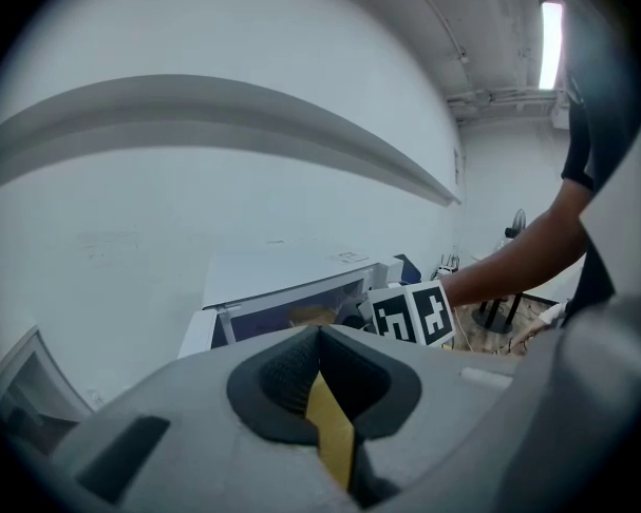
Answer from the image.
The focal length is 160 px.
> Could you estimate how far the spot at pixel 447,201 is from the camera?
around 204.2 centimetres
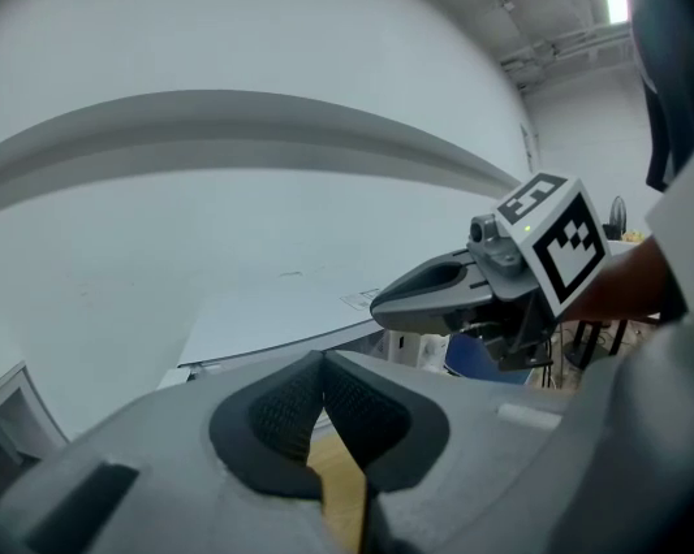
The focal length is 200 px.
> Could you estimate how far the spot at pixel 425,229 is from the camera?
around 95.0 centimetres
